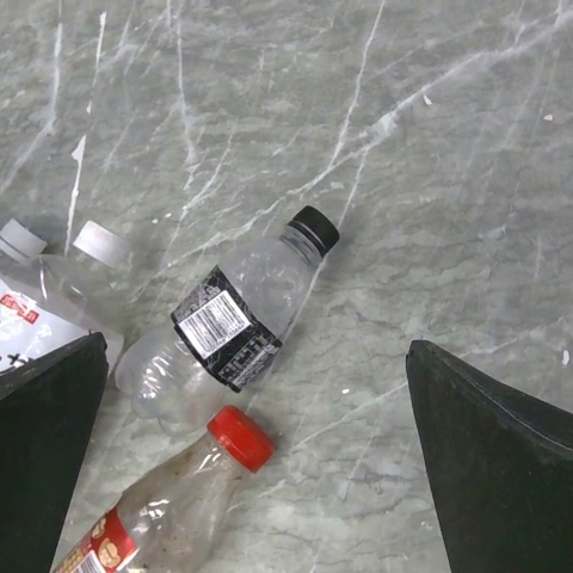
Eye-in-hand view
If a hook dragged the large bottle seen at (x=43, y=301) horizontally until it lined up with the picture's centre, would it move right or left?
[A] left
[B] right
[B]
Which half of the photo could be discarded by mistake without losing the white cap seen at (x=97, y=241), left or right?
[A] left
[B] right
[B]
Would the NumPy slice img[:, img.shape[1] // 2:] include the large bottle seen at (x=43, y=301)?
[A] no
[B] yes
[A]
